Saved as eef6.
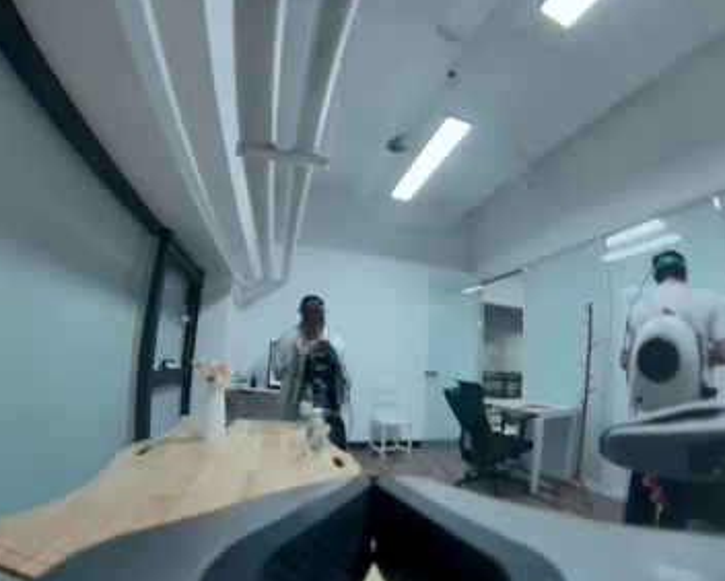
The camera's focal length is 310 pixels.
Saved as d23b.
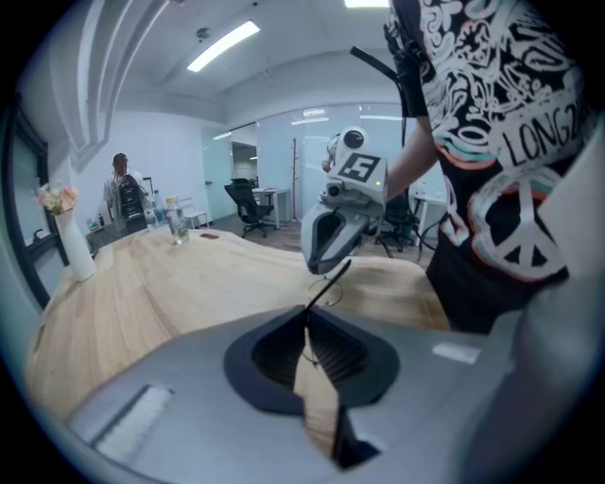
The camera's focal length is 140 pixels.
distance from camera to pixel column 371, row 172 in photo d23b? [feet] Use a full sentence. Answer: From the lens, pixel column 371, row 172 in photo d23b is about 0.6 ft away.
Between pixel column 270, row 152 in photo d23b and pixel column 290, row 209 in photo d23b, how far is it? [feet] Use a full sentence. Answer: Pixel column 290, row 209 in photo d23b and pixel column 270, row 152 in photo d23b are 4.9 ft apart.
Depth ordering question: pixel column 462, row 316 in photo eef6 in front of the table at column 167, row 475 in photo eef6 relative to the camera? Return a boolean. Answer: False
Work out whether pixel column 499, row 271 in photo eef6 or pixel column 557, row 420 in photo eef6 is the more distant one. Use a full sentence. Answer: Between pixel column 499, row 271 in photo eef6 and pixel column 557, row 420 in photo eef6, the greater distance from the camera belongs to pixel column 499, row 271 in photo eef6.
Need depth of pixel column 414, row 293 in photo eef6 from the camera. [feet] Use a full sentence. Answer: The z-distance from the camera to pixel column 414, row 293 in photo eef6 is 15.7 ft.
